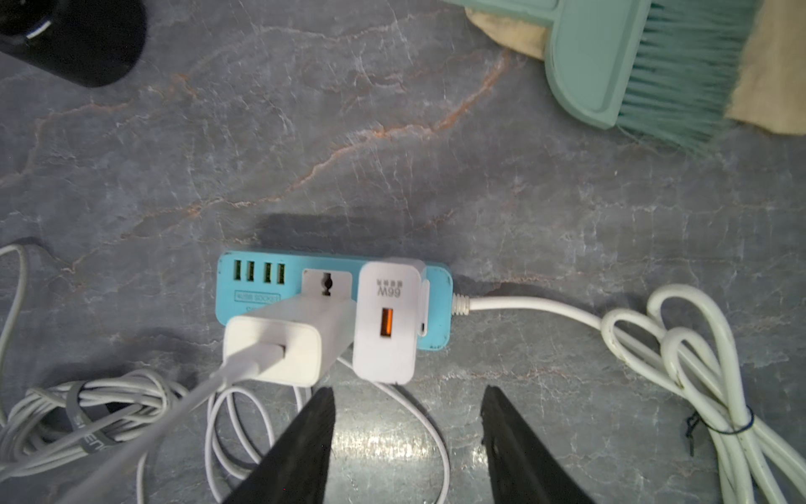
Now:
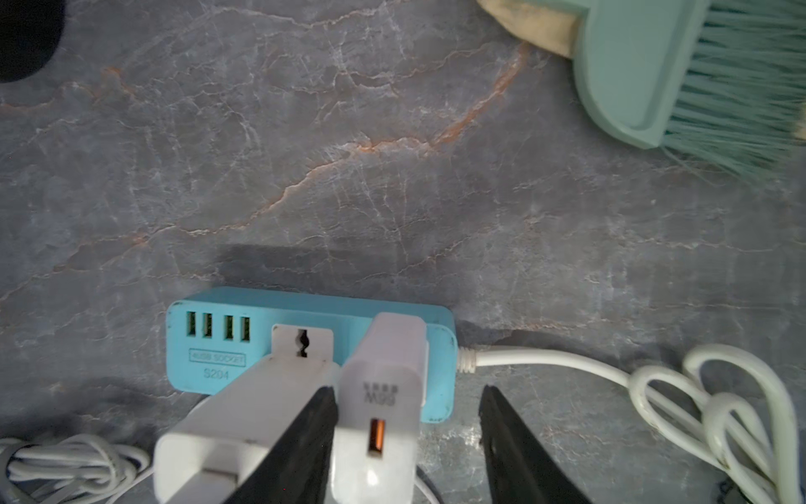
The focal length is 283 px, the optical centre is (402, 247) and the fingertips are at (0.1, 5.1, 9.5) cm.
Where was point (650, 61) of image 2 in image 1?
[604, 59]
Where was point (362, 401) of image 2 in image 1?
[375, 294]
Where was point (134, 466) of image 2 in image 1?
[178, 399]
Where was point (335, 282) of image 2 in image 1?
[352, 244]
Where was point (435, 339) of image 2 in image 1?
[434, 278]
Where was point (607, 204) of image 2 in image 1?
[577, 175]
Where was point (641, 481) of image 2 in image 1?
[617, 417]
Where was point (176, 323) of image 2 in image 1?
[225, 269]
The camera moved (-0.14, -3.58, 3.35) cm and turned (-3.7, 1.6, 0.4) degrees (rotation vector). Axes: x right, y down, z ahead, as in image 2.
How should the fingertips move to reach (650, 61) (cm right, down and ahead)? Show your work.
Match in image 1: (604, 59)
Lens distortion: small
With the camera's turn undone = (604, 59) rotated by (3.7, -1.6, -0.4) degrees = (600, 34)
Disparity in x = 600 - 650 = -50 px
Pixels from centre = 600 - 402 = 198 px
Depth = (focal length * move right - pixels from centre * move ahead) / disparity = (283 * (-0.14) - 198 * 3.35) / (-50) = (-39.62 - 663.3) / (-50) = -702.92 / (-50) = 14.1 cm
Right of the camera ≈ 12.4 cm
Down from the camera ≈ -8.6 cm
Offset = (right, down, depth) - fingertips = (12.4, -8.6, 14.1) - (0.1, 5.1, 9.5) = (12.3, -13.7, 4.6) cm
Between the fingers? no
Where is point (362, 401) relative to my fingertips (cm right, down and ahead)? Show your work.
Match in image 1: (375, 294)
Lens distortion: small
With the camera's turn undone = (375, 294) rotated by (3.7, -1.6, -0.4) degrees = (368, 276)
Disparity in y = 276 - 401 = -125 px
Pixels from centre = 276 - 247 = 29 px
Depth = (focal length * move down - pixels from centre * move ahead) / disparity = (283 * (-3.58) - 29 * 3.35) / (-125) = (-1013.14 - 97.15) / (-125) = -1110.29 / (-125) = 8.9 cm
Right of the camera ≈ -1.3 cm
Down from the camera ≈ 4.5 cm
Offset = (right, down, depth) - fingertips = (-1.3, 4.5, 8.9) - (0.1, 5.1, 9.5) = (-1.4, -0.6, -0.6) cm
Between the fingers? yes
